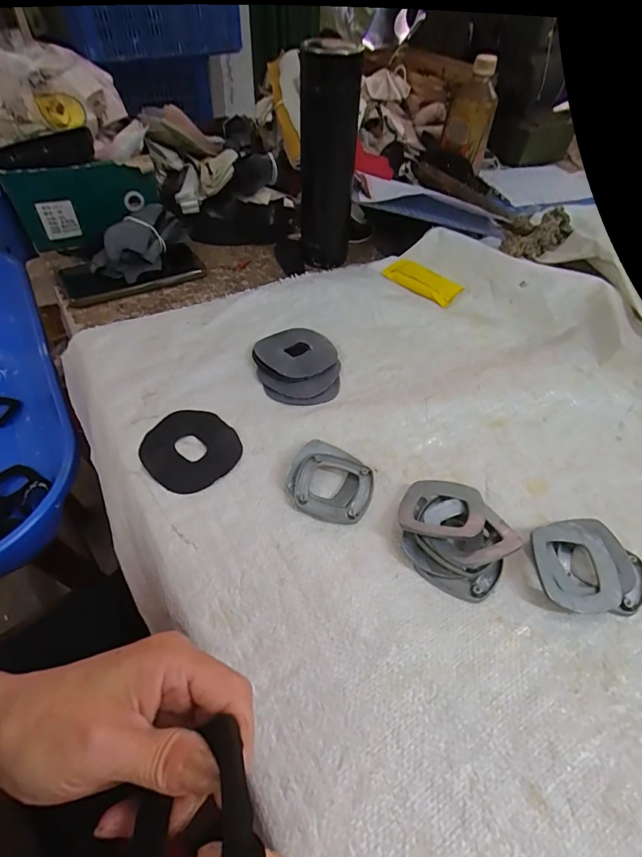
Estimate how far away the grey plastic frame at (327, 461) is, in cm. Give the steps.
Edges: (290, 467), (370, 502)
True size ≈ 7.2 cm
Size in the image = √((370 − 290)² + (502 − 467)²) = 87 px
Focal length ≈ 420 px
Depth = focal length × true size / size in the image = 420 × 7.2 / 87 = 34.8 cm
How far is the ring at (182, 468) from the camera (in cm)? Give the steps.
Edges: (155, 481), (223, 421)
True size ≈ 7.9 cm
Size in the image = √((223 − 155)² + (481 − 421)²) = 91 px
Depth = focal length × true size / size in the image = 420 × 7.9 / 91 = 36.5 cm
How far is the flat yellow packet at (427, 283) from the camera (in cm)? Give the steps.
Edges: (389, 264), (454, 298)
True size ≈ 9.6 cm
Size in the image = √((454 − 389)² + (298 − 264)²) = 73 px
Depth = focal length × true size / size in the image = 420 × 9.6 / 73 = 55.2 cm
